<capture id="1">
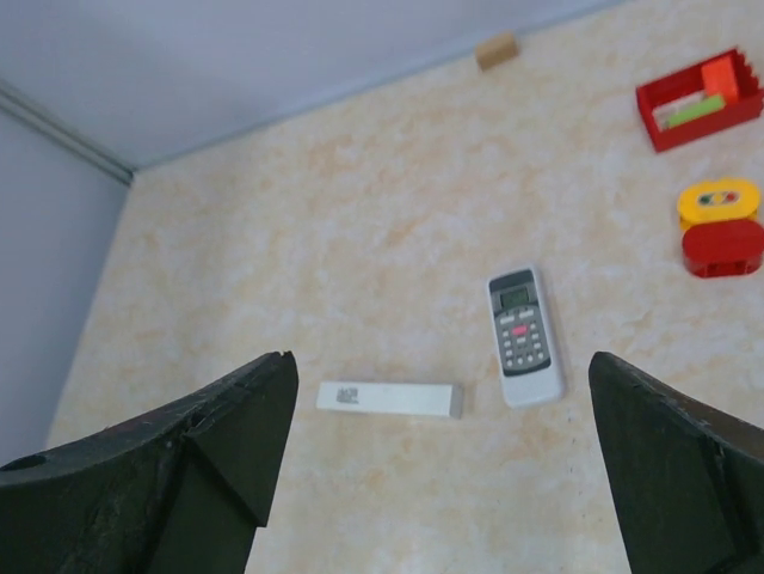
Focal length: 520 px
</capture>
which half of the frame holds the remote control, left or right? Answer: right
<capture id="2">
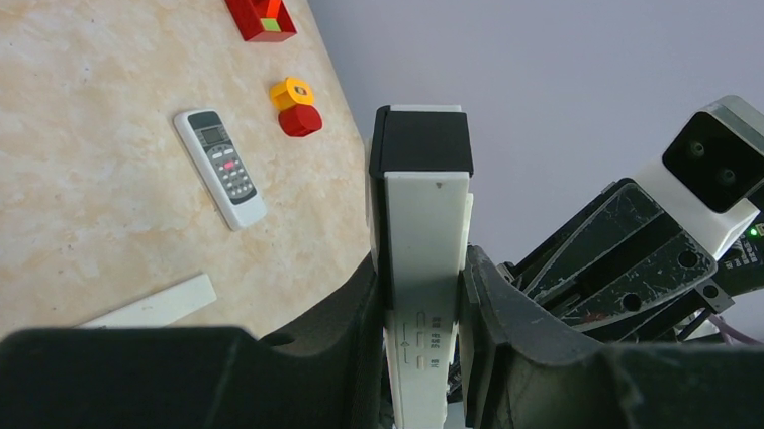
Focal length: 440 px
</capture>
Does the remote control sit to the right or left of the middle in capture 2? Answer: left
